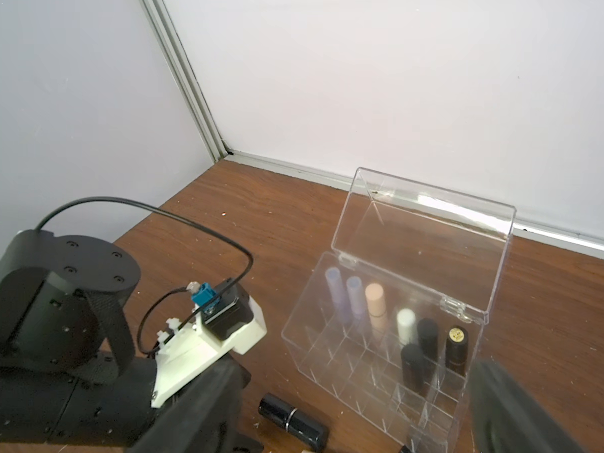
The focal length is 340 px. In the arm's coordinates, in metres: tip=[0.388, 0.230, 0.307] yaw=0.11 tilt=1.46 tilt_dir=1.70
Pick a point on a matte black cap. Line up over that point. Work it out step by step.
Matte black cap: at (278, 409)
Going straight down, the gripper lands: below the image
Offset right in the image ~ -0.108 m
Offset up in the image ~ 0.123 m
Image right, in the arm's axes = (cos(yaw), sin(yaw)) = (cos(0.11), sin(0.11)) = (0.994, 0.110)
Image up, in the arm's axes = (-sin(yaw), cos(yaw)) = (-0.110, 0.994)
Move = offset right * image right + offset up * image up = -0.108 * (0.994, 0.110) + 0.123 * (-0.110, 0.994) = (-0.121, 0.110) m
Goal = tip + move = (0.388, 0.230) + (-0.121, 0.110) = (0.267, 0.340) m
Length of the move = sqrt((-0.121)**2 + 0.110**2) = 0.164 m
Already lined up (within 0.02 m)? 0.164 >= 0.02, so no
